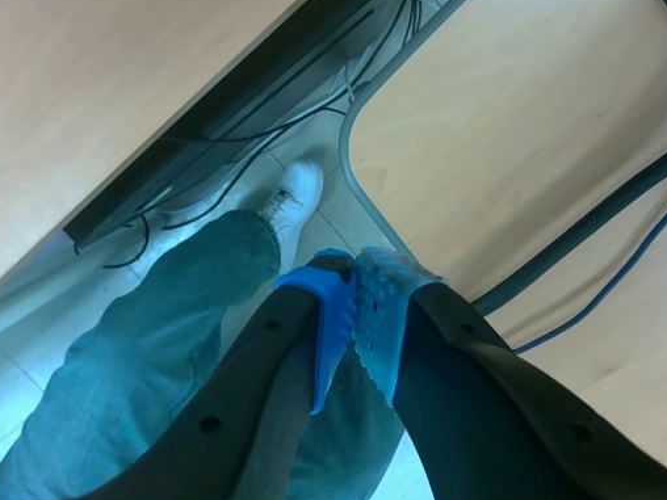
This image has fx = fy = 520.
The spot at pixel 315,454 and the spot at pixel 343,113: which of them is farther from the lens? spot at pixel 343,113
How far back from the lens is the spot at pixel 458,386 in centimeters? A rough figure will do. 9
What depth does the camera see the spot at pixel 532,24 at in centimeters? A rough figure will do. 36
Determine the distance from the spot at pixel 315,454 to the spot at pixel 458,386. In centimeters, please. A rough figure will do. 78
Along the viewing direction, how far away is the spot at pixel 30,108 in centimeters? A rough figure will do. 42
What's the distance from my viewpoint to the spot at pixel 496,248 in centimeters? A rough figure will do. 41
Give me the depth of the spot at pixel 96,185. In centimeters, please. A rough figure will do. 43
